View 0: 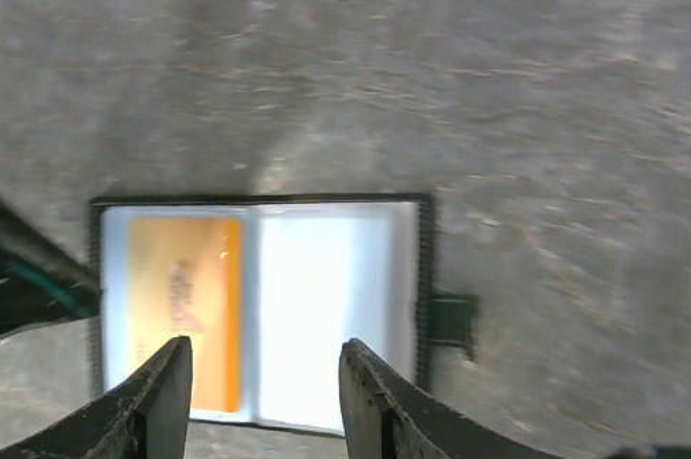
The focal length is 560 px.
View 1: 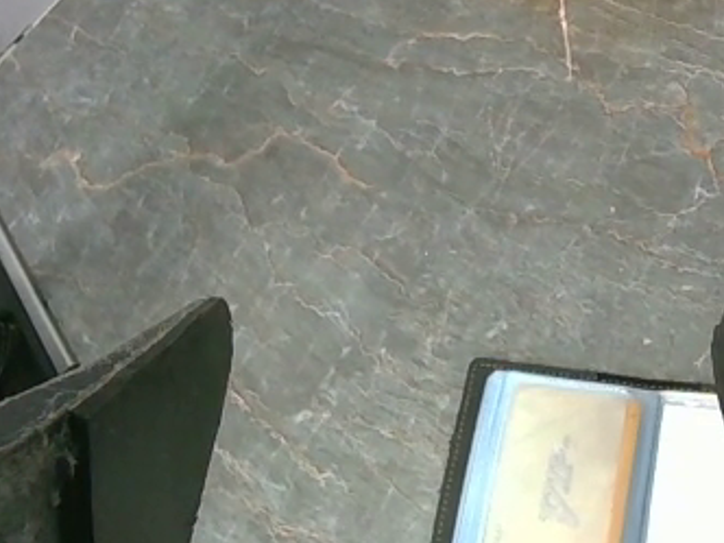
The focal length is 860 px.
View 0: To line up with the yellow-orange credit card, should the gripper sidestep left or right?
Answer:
Left.
